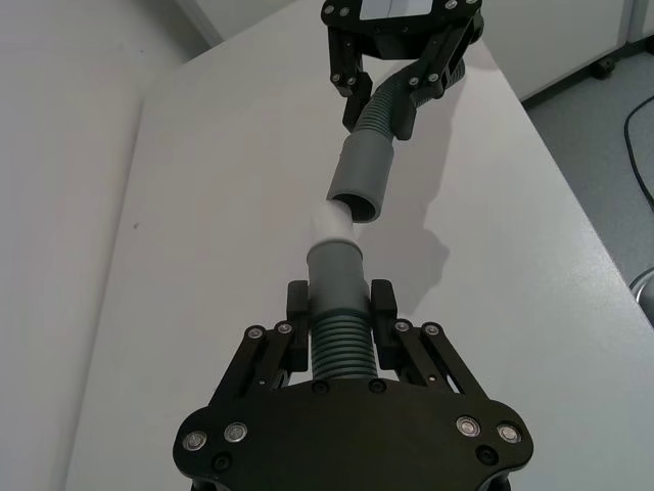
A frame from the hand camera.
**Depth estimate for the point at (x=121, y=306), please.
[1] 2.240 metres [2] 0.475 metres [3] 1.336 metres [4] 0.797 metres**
2

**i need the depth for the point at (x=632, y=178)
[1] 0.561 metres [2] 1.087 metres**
2

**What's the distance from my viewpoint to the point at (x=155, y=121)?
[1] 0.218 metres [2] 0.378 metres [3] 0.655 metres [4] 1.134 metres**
3

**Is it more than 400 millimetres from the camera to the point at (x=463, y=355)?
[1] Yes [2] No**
2

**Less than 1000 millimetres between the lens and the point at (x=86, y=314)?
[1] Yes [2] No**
1

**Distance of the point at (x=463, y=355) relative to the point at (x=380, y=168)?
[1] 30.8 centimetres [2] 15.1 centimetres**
2

